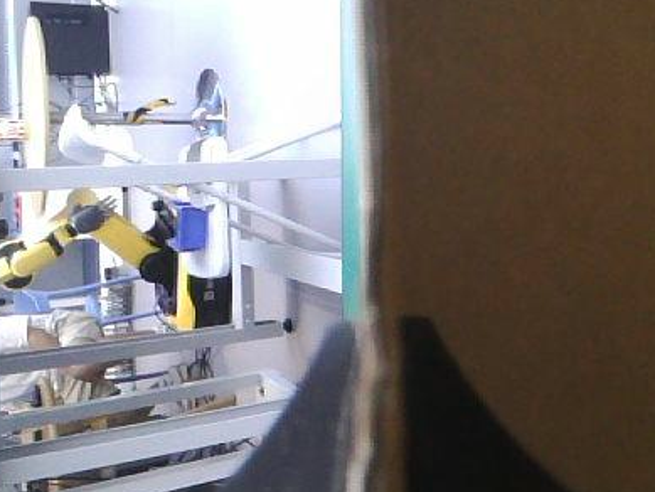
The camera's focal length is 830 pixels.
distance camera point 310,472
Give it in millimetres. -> Point 310,472 lies at roughly 81mm from the camera.
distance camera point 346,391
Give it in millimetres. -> Point 346,391 lies at roughly 96mm from the camera.
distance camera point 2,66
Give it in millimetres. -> Point 2,66 lies at roughly 3873mm from the camera.
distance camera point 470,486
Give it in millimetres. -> Point 470,486 lies at roughly 77mm from the camera.
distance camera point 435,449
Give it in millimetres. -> Point 435,449 lies at roughly 84mm from the camera.
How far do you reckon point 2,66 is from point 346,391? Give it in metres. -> Between point 2,66 and point 346,391, the distance is 4.15m.
